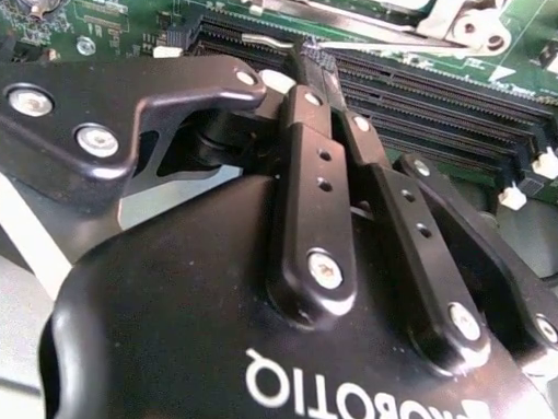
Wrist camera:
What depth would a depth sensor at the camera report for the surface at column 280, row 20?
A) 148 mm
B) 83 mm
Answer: A
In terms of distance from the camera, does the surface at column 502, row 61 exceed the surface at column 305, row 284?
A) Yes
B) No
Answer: A
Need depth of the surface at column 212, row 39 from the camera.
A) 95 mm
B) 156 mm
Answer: B
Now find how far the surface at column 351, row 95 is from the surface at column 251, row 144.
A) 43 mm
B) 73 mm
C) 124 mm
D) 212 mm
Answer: B
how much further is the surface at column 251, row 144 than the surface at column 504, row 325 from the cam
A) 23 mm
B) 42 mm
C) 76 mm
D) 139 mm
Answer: A
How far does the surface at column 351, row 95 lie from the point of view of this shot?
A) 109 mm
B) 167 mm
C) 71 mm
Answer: B
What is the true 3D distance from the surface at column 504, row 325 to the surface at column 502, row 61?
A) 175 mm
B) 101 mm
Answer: B
